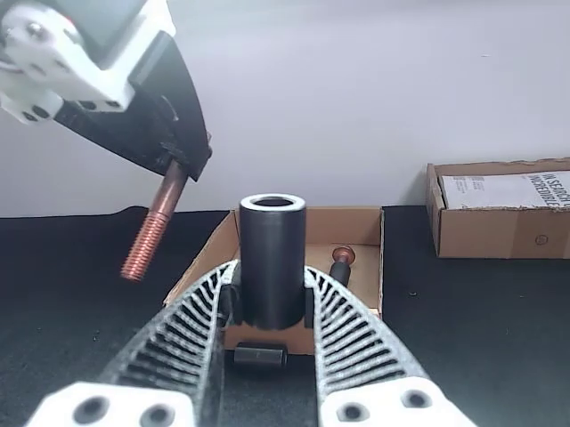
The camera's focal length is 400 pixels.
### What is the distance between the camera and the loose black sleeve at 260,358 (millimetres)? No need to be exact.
Roughly 285 millimetres from the viewpoint.

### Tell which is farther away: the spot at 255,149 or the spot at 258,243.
The spot at 255,149 lies farther out.

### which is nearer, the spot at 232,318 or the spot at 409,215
The spot at 232,318 is in front.

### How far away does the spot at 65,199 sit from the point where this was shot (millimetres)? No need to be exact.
It's roughly 592 millimetres from the lens.

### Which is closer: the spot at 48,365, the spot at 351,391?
The spot at 351,391 is closer to the camera.

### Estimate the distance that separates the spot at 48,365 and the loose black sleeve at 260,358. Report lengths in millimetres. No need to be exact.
Best guess: 187 millimetres.

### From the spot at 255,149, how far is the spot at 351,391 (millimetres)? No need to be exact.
Around 435 millimetres, point to point.

